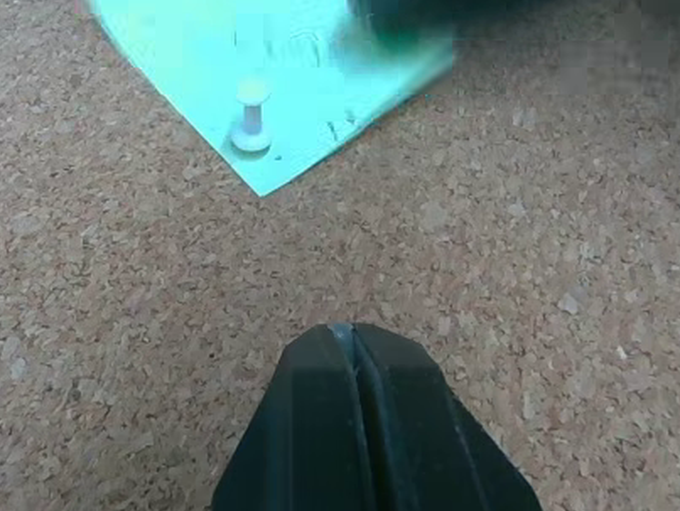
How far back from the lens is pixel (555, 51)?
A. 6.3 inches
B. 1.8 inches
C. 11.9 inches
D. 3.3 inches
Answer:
A. 6.3 inches
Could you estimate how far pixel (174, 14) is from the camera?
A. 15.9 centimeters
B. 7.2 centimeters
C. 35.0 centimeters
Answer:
A. 15.9 centimeters
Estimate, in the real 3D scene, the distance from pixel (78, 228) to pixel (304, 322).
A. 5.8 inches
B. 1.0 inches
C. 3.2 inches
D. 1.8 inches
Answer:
D. 1.8 inches
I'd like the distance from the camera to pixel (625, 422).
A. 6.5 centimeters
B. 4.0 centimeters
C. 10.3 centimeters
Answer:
C. 10.3 centimeters
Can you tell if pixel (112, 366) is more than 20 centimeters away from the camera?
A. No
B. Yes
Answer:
A. No
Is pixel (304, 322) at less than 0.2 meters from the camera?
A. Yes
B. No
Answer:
A. Yes
